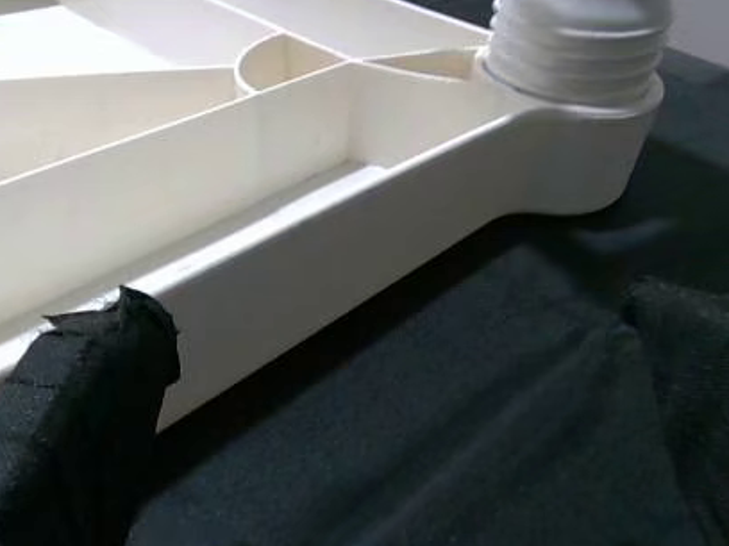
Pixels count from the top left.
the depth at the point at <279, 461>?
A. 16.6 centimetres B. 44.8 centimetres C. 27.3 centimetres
A
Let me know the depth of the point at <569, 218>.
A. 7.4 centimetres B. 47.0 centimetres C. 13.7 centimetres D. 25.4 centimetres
D
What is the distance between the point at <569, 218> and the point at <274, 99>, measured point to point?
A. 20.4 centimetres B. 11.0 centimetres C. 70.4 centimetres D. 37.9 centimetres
B
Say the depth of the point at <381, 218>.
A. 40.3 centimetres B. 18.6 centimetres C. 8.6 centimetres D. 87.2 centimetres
B
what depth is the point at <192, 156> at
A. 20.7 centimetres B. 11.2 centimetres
A
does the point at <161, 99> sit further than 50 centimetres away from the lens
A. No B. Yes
A
